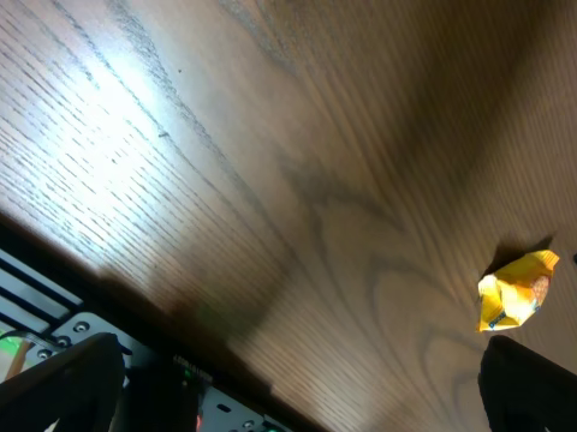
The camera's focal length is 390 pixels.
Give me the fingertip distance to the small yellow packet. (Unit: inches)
11.2 in.

